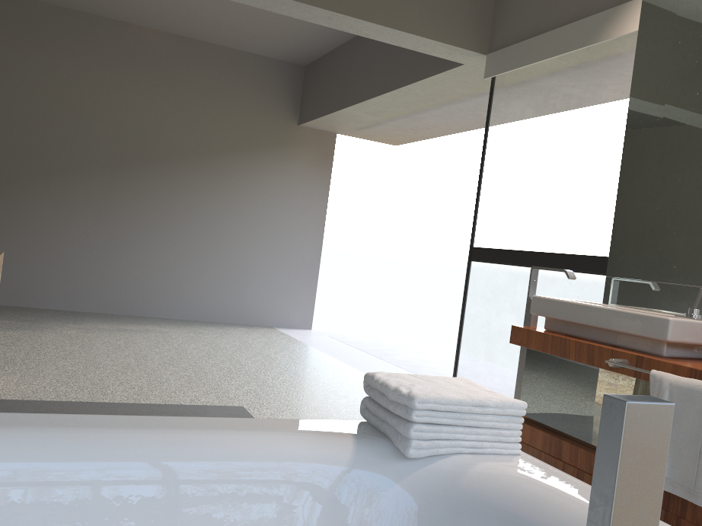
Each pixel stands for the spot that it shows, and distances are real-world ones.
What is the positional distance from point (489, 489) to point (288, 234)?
6396 mm

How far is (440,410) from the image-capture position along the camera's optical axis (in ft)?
5.07

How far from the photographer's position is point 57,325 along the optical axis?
5.80m

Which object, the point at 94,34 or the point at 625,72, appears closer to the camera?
the point at 94,34

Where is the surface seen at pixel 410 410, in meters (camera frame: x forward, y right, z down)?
(1.53, 0.13, 0.33)

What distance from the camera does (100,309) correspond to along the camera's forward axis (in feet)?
22.8

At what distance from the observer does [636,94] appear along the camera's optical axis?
10.4 feet

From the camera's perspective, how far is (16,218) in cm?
656

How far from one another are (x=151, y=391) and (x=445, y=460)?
2.72 m

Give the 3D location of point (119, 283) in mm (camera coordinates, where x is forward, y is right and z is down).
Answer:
(7000, -2408, 214)

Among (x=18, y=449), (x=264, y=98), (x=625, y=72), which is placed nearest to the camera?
(x=18, y=449)

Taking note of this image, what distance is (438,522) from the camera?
4.82 feet

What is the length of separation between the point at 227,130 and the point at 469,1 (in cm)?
375

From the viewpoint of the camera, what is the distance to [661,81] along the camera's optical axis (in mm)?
3046

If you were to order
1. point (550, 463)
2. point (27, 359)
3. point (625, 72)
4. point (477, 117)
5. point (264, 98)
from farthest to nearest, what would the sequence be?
point (625, 72) > point (264, 98) > point (477, 117) > point (27, 359) > point (550, 463)

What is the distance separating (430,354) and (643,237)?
425 centimetres

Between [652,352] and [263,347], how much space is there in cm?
408

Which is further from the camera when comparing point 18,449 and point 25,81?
point 25,81

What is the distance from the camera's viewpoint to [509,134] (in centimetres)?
696

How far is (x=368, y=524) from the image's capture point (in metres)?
1.49

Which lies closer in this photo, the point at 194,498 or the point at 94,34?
the point at 194,498

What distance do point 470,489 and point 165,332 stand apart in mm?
5147

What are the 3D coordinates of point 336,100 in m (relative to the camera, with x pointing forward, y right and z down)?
(6.66, -0.14, -1.61)
